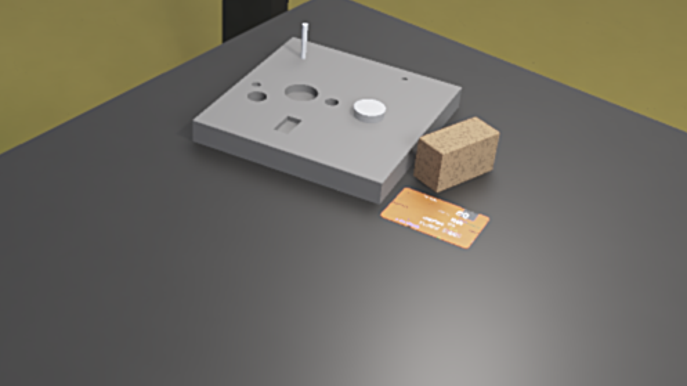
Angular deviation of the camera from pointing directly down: 55°
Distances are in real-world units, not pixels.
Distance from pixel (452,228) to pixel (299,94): 24.3cm
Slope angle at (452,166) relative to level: 90°
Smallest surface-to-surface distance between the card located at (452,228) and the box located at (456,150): 0.9cm
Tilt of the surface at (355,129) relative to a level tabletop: 0°
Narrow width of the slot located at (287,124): 1.6cm
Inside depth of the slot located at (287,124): 0.5cm
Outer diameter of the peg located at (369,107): 3.1cm
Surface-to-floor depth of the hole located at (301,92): 0.9cm
